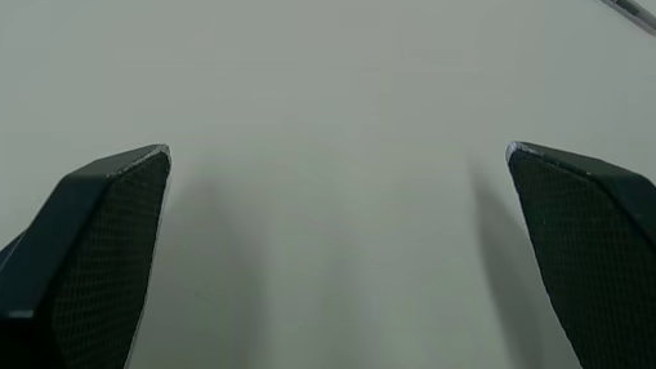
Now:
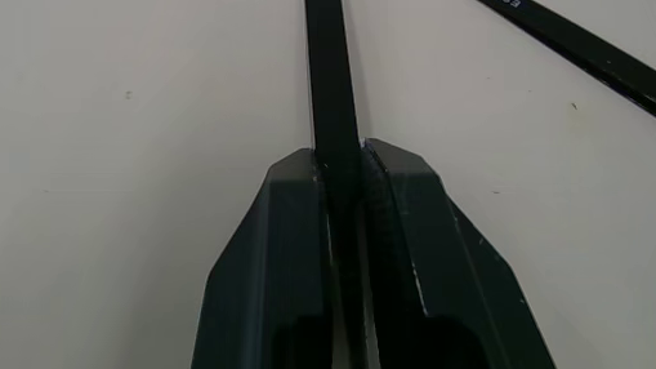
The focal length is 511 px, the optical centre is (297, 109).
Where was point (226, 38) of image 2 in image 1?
out of view
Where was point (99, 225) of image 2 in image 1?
[444, 0]
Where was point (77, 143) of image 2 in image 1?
out of view
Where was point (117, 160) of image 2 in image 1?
out of view
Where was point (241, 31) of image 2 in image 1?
out of view
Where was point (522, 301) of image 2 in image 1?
on the gripper
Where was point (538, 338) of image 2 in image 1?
on the gripper
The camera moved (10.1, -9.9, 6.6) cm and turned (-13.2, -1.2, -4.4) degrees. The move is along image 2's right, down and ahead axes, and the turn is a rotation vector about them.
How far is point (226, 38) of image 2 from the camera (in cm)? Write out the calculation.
Match in image 1: out of view, so can't triangulate
Depth by eye ≈ 12.8 cm
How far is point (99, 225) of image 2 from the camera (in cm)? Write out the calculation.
Match in image 1: (444, 0)
Lens distortion: small
Without the rotation = (444, 0) rotated by (13.2, 1.2, 4.4) degrees = (481, -119)
Disparity in x = 481 − 99 = 382 px
Pixels from centre = 481 − 297 = 184 px
Depth = (focal length × move right − pixels from centre × move ahead) / disparity = (511 × 10.1 − 184 × 6.6) / 382 = (5161.1 − 1214.4) / 382 = 3946.7 / 382 = 10.3 cm
